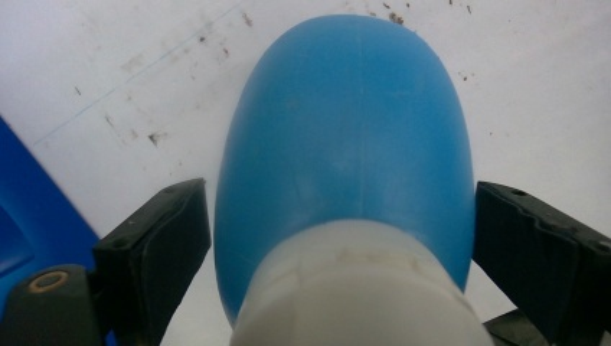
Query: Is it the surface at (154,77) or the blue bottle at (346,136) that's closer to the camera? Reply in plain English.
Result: The blue bottle at (346,136).
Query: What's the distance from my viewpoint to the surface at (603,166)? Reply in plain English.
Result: I'd estimate 8.6 inches.
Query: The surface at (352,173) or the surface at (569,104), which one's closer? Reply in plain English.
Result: The surface at (352,173) is closer.
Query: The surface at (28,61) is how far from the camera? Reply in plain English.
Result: The depth is 8.2 inches.
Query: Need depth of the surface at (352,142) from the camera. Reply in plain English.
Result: About 3.0 inches from the camera.
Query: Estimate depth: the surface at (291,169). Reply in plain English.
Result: Close to 3.0 inches.
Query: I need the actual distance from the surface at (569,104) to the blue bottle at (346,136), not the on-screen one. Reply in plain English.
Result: I'd say 8.5 inches.
